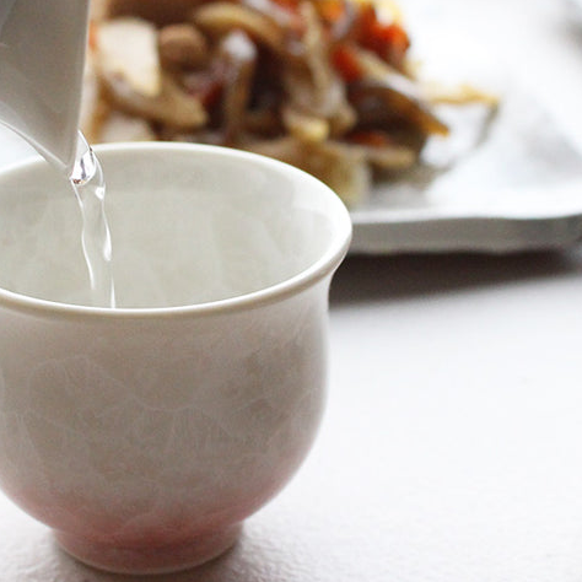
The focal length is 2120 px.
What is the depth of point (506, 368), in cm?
39.4
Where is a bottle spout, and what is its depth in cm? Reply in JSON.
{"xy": [32, 14], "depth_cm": 27.7}
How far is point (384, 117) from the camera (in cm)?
49.5
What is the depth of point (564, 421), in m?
0.374
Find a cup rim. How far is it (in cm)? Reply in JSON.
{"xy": [120, 311], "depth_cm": 29.8}
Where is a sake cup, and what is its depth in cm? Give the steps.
Pixel: (149, 360)
Endpoints: (97, 566), (186, 146)
Span in the image = sqrt((186 - 97)^2 + (566 - 146)^2) = 429 px
True span ≈ 6.3 cm
Depth = focal length * true span / span in the image = 2120 * 6.3 / 429 = 31.1 cm
